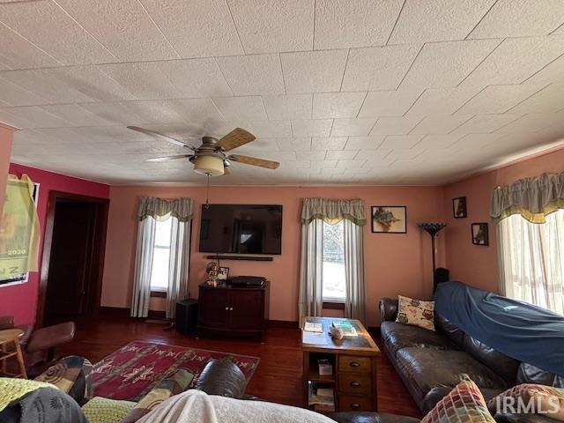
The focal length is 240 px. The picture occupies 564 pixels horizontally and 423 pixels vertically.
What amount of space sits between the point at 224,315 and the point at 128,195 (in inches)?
117

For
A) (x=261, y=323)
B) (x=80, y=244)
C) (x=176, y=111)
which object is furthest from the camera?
(x=80, y=244)

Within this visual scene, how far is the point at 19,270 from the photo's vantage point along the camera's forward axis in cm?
301

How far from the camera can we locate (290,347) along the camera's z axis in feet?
10.8

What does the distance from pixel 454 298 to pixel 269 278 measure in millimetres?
2611

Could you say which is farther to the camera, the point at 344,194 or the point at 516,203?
the point at 344,194

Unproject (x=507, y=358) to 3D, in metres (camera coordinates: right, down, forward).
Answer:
(1.80, 1.18, 1.91)

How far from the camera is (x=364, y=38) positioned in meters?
1.04

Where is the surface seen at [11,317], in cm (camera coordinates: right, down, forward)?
(-281, 111, 248)

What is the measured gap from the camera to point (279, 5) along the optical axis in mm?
897

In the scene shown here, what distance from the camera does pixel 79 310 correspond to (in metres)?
4.24

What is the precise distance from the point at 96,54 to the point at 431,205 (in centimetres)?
440

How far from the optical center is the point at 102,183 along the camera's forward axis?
175 inches

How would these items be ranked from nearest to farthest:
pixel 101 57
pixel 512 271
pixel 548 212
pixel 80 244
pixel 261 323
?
pixel 101 57 → pixel 548 212 → pixel 512 271 → pixel 261 323 → pixel 80 244

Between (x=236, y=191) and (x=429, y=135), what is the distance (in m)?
3.11

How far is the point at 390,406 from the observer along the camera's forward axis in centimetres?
217

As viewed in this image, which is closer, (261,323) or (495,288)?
(495,288)

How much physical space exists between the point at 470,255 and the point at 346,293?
70.3 inches

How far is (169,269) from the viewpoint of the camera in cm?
420

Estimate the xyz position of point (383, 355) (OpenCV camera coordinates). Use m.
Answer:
(1.33, 1.88, 3.11)

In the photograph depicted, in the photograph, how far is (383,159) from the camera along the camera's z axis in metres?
2.66

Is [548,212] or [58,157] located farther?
[58,157]

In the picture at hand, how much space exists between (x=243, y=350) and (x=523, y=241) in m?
3.48
